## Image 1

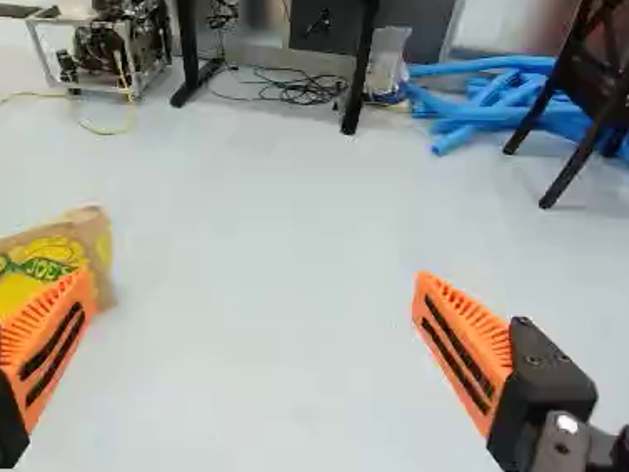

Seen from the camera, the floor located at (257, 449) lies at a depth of 0.91 meters.
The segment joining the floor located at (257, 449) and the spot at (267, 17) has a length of 2.04 meters.
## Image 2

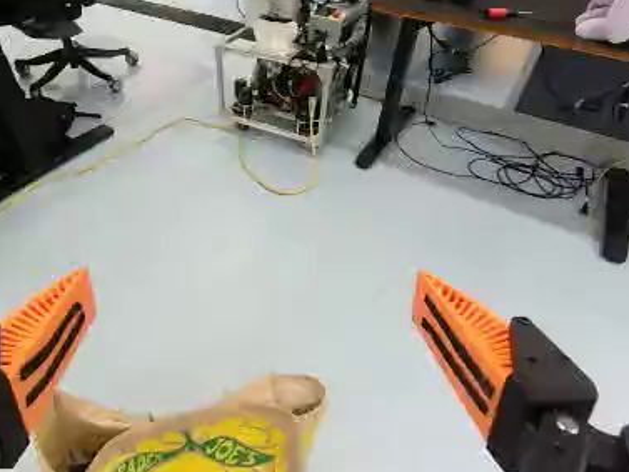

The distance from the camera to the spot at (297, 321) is 1.15 meters.
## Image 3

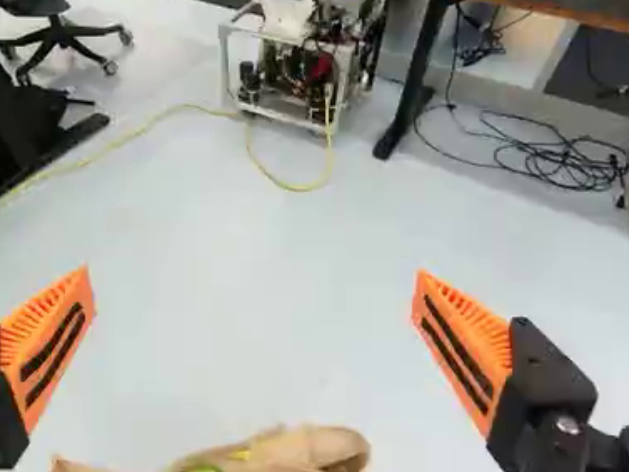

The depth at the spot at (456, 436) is 0.96 meters.
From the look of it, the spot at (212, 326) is 1.05 meters from the camera.
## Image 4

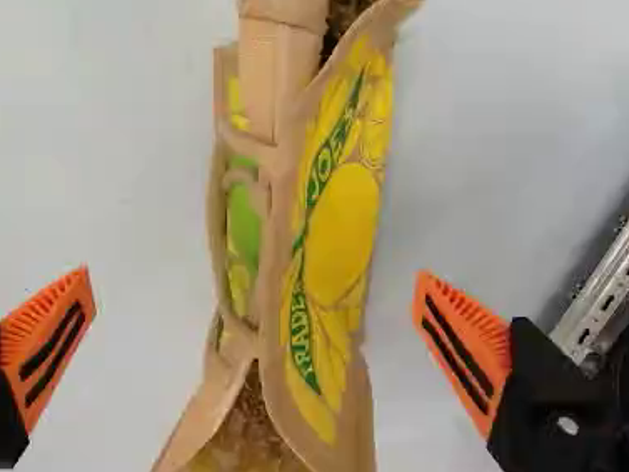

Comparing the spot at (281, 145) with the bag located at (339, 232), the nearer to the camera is the spot at (281, 145).
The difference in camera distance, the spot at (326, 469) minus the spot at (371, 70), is -0.07 meters.
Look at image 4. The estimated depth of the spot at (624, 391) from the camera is 0.52 meters.
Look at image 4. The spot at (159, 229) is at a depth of 0.56 meters.
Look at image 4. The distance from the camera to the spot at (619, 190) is 0.57 meters.
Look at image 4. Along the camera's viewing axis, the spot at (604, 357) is 0.55 meters out.
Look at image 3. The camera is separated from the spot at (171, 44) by 2.05 meters.
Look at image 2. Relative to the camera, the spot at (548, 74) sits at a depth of 1.69 meters.
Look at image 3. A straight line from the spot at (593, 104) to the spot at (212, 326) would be 1.66 meters long.
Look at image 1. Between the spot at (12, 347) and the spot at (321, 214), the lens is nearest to the spot at (12, 347).
